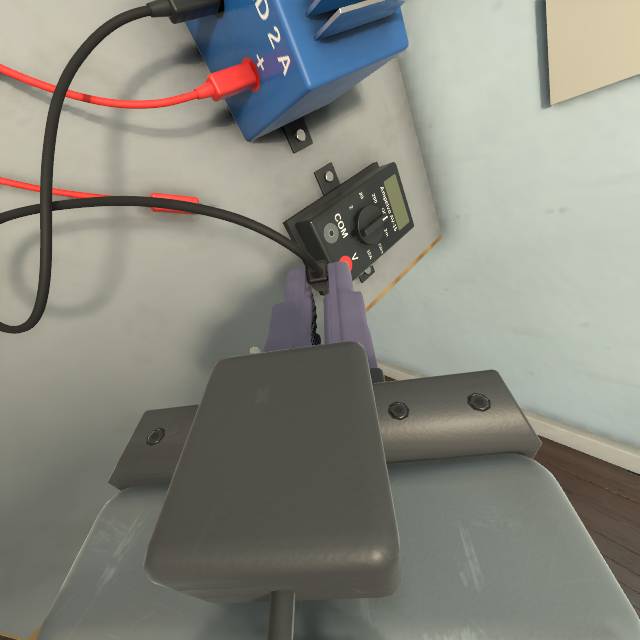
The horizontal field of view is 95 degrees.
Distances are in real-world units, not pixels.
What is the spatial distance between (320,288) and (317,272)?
1.07 inches

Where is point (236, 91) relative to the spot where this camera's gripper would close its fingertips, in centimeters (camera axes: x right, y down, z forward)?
(-5.2, -12.1, 1.9)

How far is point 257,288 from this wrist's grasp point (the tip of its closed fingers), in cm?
11.2

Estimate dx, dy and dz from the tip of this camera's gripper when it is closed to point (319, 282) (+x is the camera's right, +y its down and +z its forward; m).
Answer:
(-0.001, -0.001, -0.014)

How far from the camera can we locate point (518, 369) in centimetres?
47.5

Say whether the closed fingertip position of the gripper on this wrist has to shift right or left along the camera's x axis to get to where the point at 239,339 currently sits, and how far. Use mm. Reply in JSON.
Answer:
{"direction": "left", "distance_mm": 71}

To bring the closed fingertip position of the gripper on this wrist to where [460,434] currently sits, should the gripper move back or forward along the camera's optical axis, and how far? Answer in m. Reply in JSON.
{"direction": "back", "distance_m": 0.097}

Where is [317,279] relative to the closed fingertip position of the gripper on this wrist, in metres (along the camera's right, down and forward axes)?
(-0.002, -0.002, -0.015)

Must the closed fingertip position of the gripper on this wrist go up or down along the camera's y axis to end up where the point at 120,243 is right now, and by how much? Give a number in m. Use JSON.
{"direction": "up", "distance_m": 0.033}

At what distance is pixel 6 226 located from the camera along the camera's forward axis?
0.160 m

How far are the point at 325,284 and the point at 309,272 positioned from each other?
0.056 ft

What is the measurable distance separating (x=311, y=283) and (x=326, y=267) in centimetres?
1.1

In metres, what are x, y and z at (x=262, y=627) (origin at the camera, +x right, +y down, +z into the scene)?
(-0.009, 0.046, 0.043)

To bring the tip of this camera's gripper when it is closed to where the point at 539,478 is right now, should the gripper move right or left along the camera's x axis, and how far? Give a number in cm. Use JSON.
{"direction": "right", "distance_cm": 3.8}

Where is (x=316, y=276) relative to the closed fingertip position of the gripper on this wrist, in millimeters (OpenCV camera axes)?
(-2, -3, -19)

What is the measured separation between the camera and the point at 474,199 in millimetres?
353

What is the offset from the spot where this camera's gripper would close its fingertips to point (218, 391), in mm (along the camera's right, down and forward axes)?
(-19, 31, -105)

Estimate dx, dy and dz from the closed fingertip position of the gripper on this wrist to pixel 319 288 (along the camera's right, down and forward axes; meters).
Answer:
(-0.001, 0.000, 0.003)

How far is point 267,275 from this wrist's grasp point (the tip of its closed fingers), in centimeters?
11.3

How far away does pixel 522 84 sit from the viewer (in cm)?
26.1
